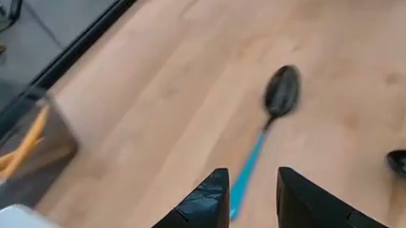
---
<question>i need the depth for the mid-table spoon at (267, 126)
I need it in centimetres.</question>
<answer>It's 38 cm away.</answer>
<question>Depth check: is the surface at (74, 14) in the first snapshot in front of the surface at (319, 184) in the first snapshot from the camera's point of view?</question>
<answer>nope</answer>
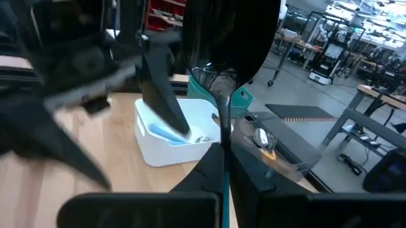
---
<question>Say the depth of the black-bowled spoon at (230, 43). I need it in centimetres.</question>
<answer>Close to 10 cm.</answer>
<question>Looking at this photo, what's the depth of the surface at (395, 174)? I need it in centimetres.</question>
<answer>188 cm, roughly.</answer>
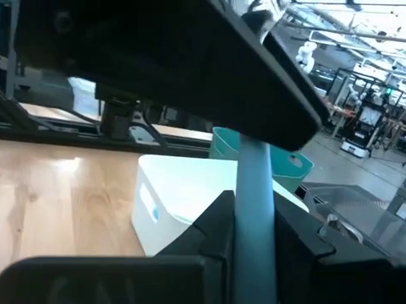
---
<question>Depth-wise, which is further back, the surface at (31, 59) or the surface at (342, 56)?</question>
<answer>That would be the surface at (342, 56).</answer>
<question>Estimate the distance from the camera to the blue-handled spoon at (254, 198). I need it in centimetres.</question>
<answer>Roughly 8 cm.</answer>
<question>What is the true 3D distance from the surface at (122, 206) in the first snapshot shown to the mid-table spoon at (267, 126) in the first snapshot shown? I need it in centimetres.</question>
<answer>Straight line: 19 cm.</answer>
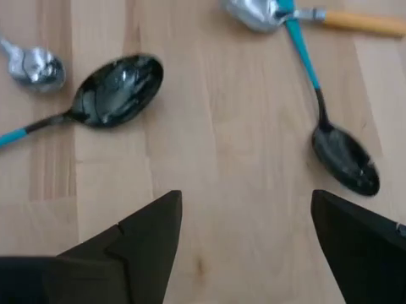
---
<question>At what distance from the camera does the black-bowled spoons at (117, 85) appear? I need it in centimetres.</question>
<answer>17 cm from the camera.</answer>
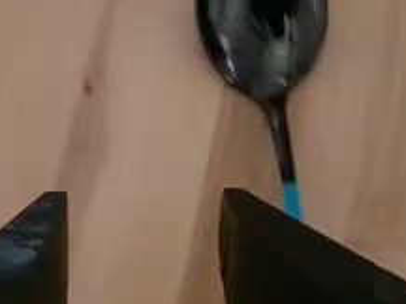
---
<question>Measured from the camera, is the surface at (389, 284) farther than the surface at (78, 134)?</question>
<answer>nope</answer>
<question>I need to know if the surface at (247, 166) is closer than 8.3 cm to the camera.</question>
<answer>nope</answer>
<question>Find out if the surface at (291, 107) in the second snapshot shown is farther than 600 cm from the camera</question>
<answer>nope</answer>
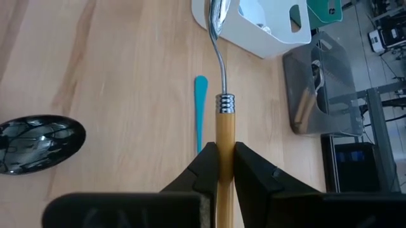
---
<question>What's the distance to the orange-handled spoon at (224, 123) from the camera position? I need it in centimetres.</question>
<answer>Looks like 10 cm.</answer>
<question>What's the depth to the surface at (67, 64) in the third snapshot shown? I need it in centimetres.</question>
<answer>It's roughly 8 cm from the lens.</answer>
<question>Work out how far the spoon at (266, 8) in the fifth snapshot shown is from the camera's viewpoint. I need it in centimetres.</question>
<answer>Close to 19 cm.</answer>
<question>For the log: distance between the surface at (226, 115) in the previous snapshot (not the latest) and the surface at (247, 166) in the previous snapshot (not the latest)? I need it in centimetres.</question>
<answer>I'd say 2 cm.</answer>
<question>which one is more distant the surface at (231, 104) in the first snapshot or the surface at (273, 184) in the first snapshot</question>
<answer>The surface at (231, 104) in the first snapshot.</answer>
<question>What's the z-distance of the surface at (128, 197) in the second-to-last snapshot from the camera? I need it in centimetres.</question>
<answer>Roughly 20 cm.</answer>
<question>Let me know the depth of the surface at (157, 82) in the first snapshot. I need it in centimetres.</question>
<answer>The camera is 48 cm from the surface at (157, 82) in the first snapshot.</answer>
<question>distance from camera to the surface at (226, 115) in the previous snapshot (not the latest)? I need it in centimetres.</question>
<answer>Roughly 21 cm.</answer>
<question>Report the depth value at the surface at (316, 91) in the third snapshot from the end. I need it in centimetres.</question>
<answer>Roughly 21 cm.</answer>
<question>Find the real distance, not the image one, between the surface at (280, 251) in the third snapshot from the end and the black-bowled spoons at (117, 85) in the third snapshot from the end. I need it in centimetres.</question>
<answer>Roughly 15 cm.</answer>
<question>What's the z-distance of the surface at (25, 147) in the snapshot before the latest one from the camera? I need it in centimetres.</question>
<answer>Roughly 20 cm from the viewpoint.</answer>
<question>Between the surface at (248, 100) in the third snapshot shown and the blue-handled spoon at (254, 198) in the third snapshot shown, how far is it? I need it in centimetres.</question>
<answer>Roughly 3 cm in a straight line.</answer>
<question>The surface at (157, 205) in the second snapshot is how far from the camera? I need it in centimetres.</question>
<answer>3 cm or so.</answer>
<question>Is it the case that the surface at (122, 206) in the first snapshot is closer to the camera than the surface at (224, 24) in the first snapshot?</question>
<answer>yep</answer>
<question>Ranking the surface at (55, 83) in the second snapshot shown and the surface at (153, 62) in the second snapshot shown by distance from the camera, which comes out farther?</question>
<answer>The surface at (153, 62) in the second snapshot shown is farther.</answer>
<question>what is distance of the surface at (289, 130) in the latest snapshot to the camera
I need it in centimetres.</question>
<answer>Approximately 39 cm.</answer>
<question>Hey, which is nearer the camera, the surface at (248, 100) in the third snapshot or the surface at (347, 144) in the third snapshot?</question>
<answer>The surface at (248, 100) in the third snapshot is nearer.</answer>
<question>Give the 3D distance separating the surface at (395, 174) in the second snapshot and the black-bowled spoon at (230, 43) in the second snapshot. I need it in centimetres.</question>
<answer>257 cm or so.</answer>
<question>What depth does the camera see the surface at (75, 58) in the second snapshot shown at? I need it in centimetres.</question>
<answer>16 cm, roughly.</answer>
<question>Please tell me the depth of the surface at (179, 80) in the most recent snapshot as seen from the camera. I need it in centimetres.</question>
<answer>Somewhere near 26 cm.</answer>
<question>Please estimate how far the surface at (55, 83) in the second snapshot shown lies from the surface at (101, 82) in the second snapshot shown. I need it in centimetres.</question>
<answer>Looks like 3 cm.</answer>
